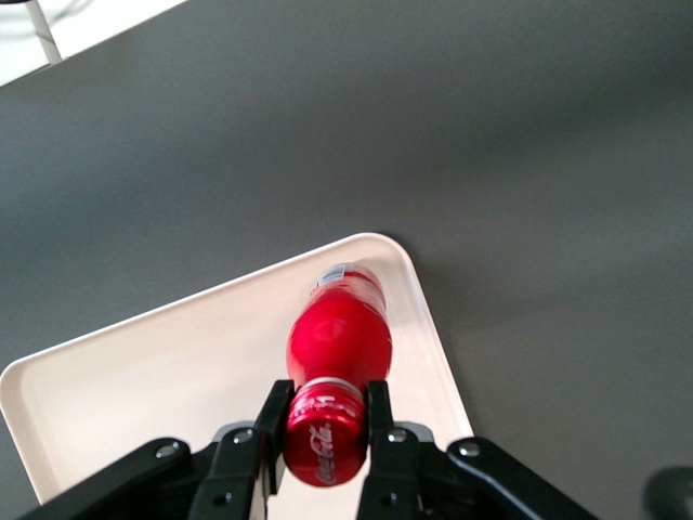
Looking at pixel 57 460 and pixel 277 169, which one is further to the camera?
pixel 57 460

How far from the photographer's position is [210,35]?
1.034ft

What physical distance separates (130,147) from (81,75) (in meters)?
0.07

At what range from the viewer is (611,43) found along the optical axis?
28.8cm

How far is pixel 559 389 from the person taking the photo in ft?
1.02

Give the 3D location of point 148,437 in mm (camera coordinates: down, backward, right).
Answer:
(148, -347, -170)

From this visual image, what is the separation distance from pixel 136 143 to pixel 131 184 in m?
0.03

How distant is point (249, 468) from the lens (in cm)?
10.0

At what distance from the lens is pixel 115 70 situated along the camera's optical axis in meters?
0.33

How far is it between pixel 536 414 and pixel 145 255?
1.084ft

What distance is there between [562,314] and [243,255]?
0.25m

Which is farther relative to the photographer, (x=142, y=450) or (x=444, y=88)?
(x=444, y=88)

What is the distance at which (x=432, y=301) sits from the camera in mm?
316

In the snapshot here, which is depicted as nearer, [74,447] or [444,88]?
[444,88]

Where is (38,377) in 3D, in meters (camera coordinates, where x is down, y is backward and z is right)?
(0.100, -0.352, -0.267)

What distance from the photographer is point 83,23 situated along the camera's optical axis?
0.34 m

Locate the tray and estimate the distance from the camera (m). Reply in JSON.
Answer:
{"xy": [161, 368], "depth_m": 0.340}

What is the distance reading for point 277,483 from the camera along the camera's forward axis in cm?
12.8

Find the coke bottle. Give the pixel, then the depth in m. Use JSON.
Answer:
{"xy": [339, 346], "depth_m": 0.162}
